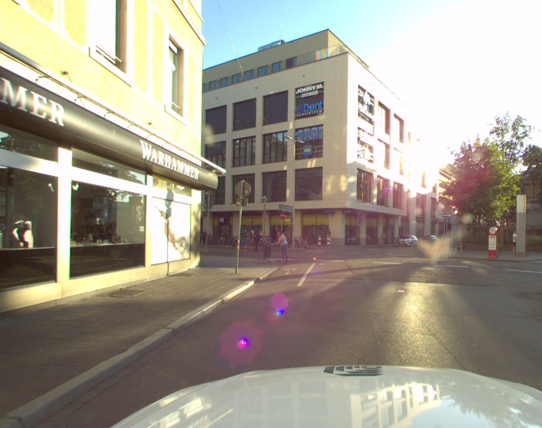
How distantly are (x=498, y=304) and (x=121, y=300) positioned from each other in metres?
8.15

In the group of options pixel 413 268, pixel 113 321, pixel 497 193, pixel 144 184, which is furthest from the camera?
pixel 497 193

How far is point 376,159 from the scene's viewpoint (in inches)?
1567

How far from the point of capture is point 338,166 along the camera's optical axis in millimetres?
35302

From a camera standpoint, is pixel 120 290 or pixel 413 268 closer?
pixel 120 290

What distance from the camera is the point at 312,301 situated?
7.78 metres

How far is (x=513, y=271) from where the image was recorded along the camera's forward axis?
12.4 m

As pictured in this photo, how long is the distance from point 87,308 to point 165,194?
5.07 metres

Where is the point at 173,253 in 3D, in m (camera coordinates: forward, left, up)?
(12.56, 2.98, -1.28)

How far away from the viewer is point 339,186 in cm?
3517

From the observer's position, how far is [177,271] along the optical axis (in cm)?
1273

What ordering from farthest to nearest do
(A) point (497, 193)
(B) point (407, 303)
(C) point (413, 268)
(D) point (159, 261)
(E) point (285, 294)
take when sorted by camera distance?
(A) point (497, 193), (C) point (413, 268), (D) point (159, 261), (E) point (285, 294), (B) point (407, 303)

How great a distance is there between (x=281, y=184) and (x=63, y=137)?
2453 inches

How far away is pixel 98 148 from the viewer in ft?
27.1

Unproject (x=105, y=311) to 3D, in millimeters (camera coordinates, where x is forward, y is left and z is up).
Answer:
(7195, 2860, -1757)

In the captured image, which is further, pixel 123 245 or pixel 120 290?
pixel 123 245

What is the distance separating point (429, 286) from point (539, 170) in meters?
65.5

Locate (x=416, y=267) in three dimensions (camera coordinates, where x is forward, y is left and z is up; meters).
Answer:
(13.99, -6.13, -2.21)

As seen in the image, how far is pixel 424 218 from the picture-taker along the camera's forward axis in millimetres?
57871

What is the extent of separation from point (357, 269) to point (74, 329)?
9.66 m

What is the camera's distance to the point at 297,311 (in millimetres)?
7051

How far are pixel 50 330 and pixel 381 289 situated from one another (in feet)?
22.2

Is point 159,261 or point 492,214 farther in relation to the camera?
point 492,214
